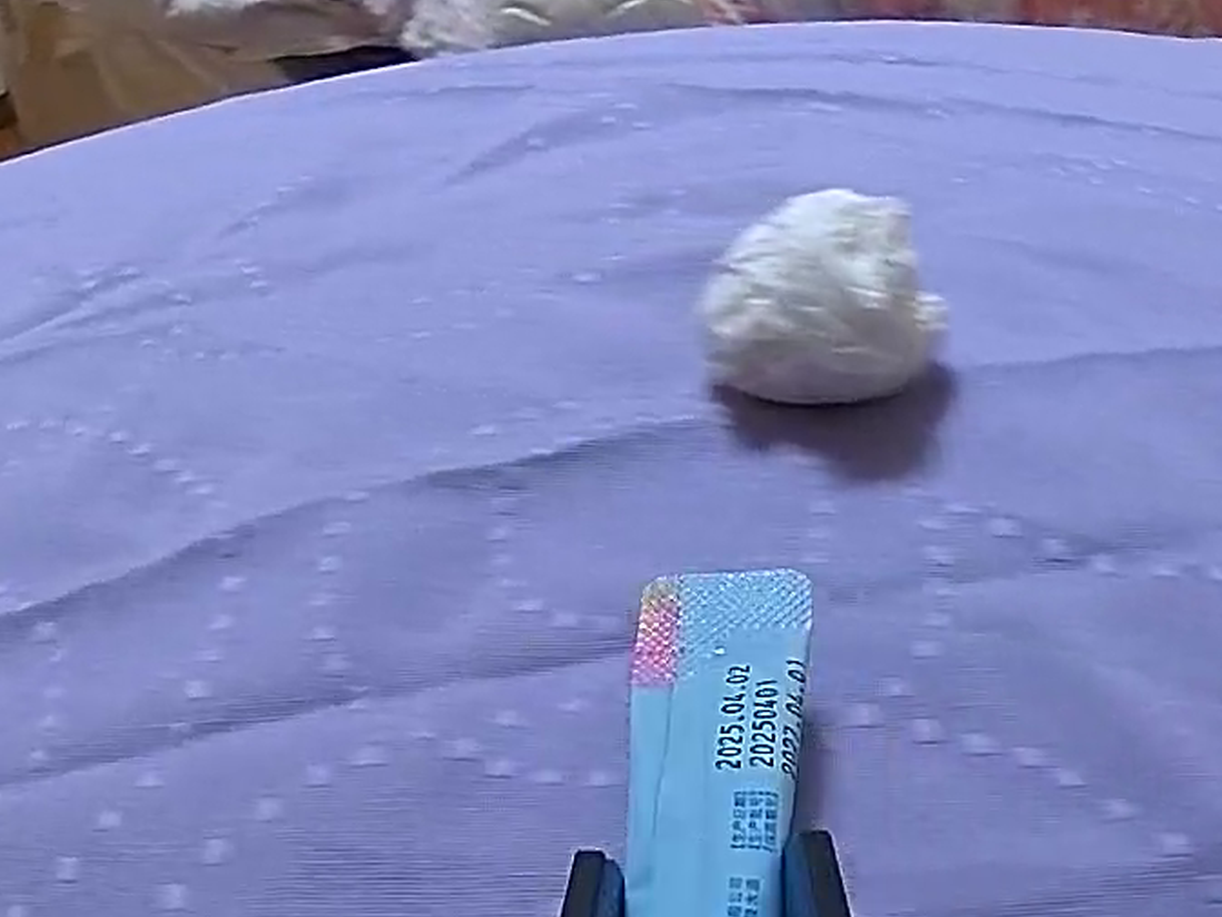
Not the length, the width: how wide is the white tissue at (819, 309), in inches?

Edge to edge, the white tissue at (819, 309) spans 1.6 in.

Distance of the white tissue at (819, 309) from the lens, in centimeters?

The depth of the white tissue at (819, 309) is 18.5 cm.

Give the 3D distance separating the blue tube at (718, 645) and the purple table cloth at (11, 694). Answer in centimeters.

Between the blue tube at (718, 645) and the purple table cloth at (11, 694), the distance is 12.4 cm.

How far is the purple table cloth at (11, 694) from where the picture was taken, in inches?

In camera coordinates, the purple table cloth at (11, 694) has a depth of 6.5 in.

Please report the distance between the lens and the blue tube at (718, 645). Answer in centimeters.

The camera is separated from the blue tube at (718, 645) by 14.1 cm.

